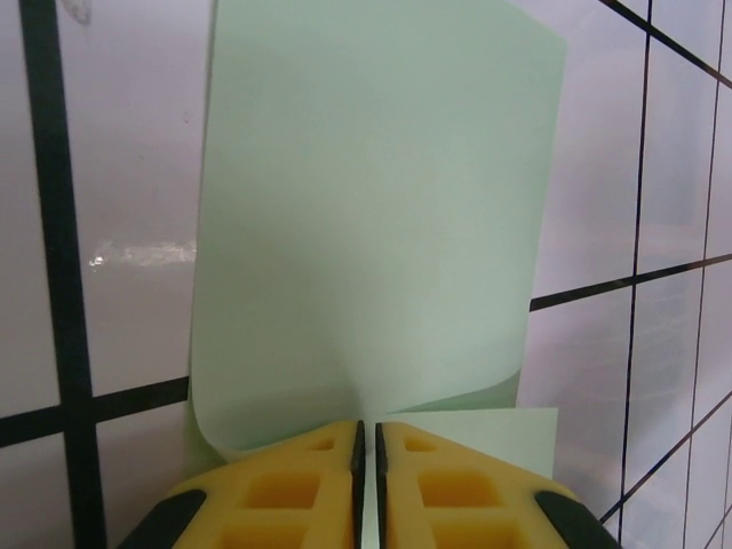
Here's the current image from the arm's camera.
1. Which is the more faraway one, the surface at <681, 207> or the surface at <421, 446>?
the surface at <681, 207>
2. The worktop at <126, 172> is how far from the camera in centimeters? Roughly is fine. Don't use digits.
seven centimetres
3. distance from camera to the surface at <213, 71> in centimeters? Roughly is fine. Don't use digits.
seven centimetres
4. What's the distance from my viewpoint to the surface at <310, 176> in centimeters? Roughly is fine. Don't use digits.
eight centimetres
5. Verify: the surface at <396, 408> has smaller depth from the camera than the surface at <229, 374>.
no
